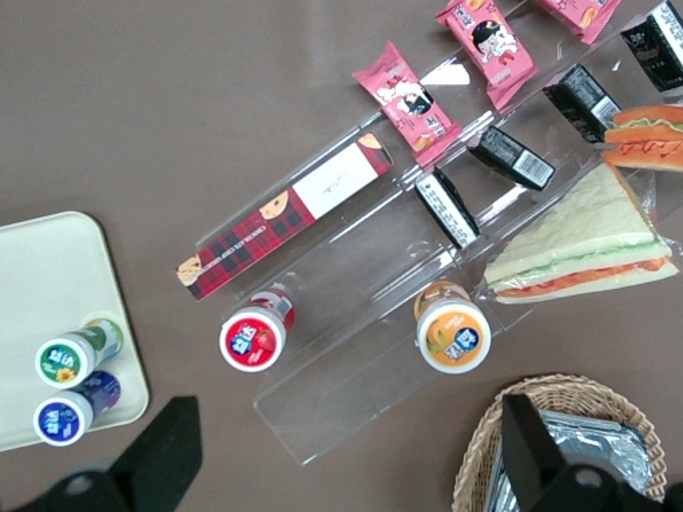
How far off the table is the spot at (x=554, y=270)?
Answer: about 20.8 cm
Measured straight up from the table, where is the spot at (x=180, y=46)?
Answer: about 0.0 cm
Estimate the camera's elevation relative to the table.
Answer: about 60.5 cm
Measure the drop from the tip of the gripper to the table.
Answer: about 45.7 cm
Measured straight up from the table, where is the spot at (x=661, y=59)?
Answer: about 12.6 cm
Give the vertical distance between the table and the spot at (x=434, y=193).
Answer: about 14.5 cm
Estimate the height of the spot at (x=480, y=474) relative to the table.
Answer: about 5.4 cm
